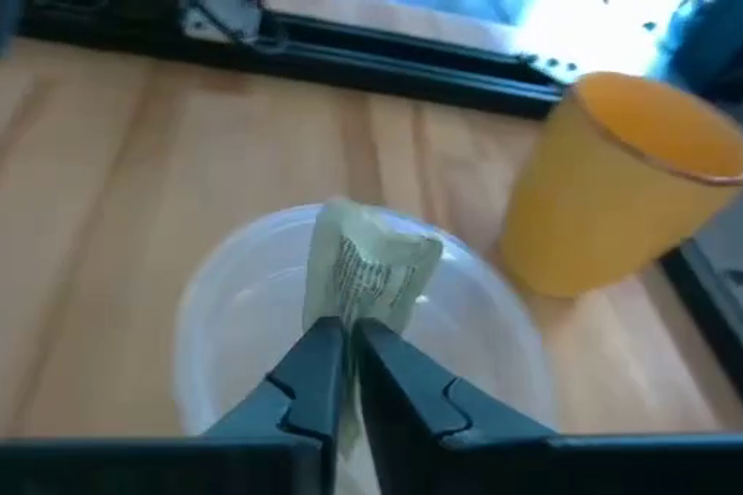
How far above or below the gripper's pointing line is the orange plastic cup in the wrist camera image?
Up 1.0 inches
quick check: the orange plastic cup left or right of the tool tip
Right
